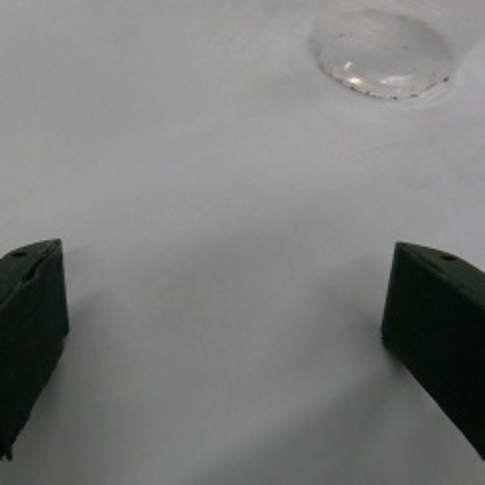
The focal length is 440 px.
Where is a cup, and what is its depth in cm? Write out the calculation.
Pixel: (391, 45)
Opposite edges: (314, 49), (469, 49)
Apparent span = 469 - 314 = 155 px
Physical span ≈ 5.6 cm
Depth = focal length × physical span / apparent span = 440 × 5.6 / 155 = 15.9 cm
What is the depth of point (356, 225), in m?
0.12
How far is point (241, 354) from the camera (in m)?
0.10
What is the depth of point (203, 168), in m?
0.13
